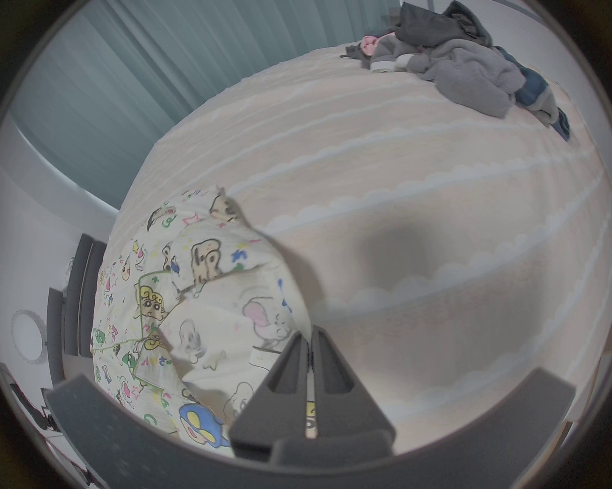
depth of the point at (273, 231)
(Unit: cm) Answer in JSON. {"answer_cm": 14.4}
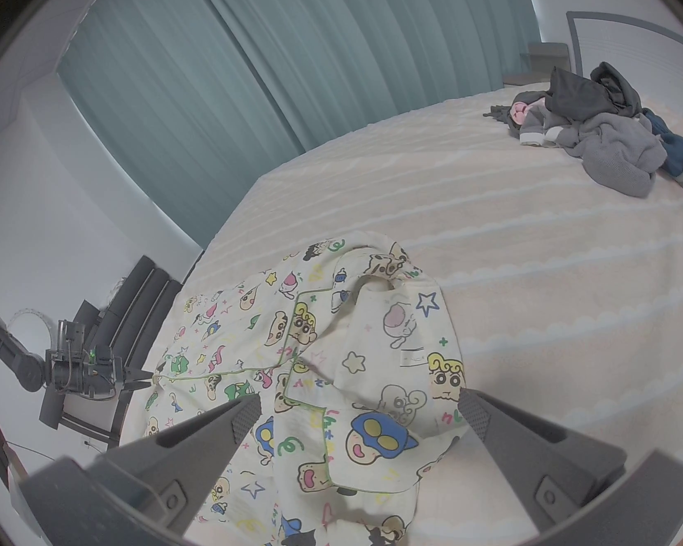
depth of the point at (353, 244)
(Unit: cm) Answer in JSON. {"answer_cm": 26.7}
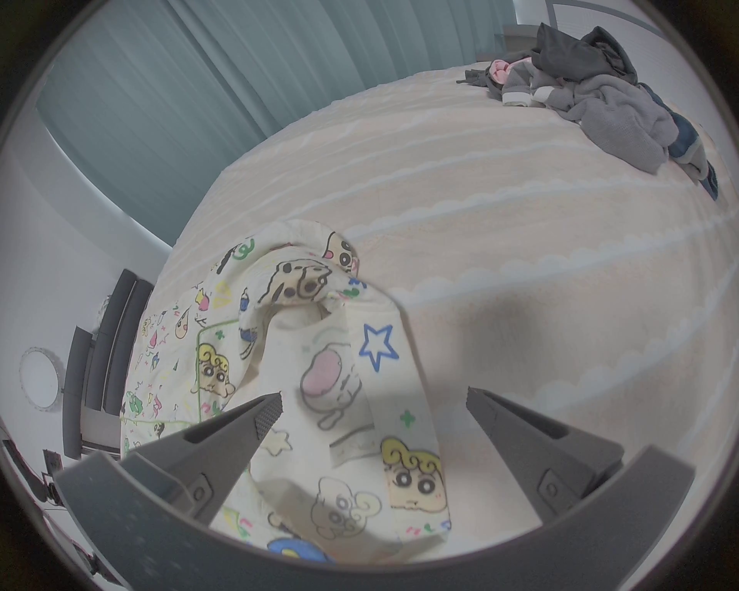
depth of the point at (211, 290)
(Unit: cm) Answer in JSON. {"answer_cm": 15.9}
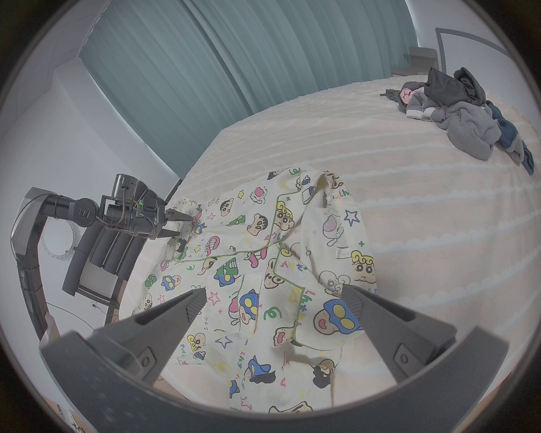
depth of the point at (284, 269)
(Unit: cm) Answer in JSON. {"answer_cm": 18.2}
